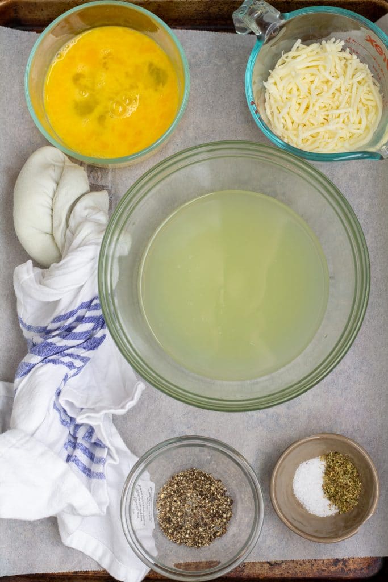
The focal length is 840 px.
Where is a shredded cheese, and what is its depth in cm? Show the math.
Location: (322, 99)
Edge pixels: (274, 69), (374, 130)
Apparent span = √((374 - 274)² + (130 - 69)²) = 117 px
Actual span ≈ 9.3 cm
Distance = focal length · actual span / apparent span = 840 · 9.3 / 117 = 66.8 cm
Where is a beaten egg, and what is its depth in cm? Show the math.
Location: (111, 92)
Edge pixels: (49, 120), (172, 65)
Apparent span = √((172 - 49)² + (120 - 65)²) = 135 px
Actual span ≈ 11.1 cm
Distance = focal length · actual span / apparent span = 840 · 11.1 / 135 = 69.1 cm
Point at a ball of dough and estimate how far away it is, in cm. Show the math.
Location: (46, 202)
Edge pixels: (37, 261), (55, 148)
Apparent span = √((55 - 37)² + (261 - 148)²) = 114 px
Actual span ≈ 9.4 cm
Distance = focal length · actual span / apparent span = 840 · 9.4 / 114 = 69.3 cm
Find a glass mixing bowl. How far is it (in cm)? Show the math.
Location: (233, 176)
Edge pixels: (100, 258), (368, 276)
Apparent span = √((368 - 100)² + (276 - 258)²) = 269 px
Actual span ≈ 21.7 cm
Distance = focal length · actual span / apparent span = 840 · 21.7 / 269 = 67.8 cm
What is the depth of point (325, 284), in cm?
67.7
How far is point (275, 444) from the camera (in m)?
0.707
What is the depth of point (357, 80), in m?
0.667
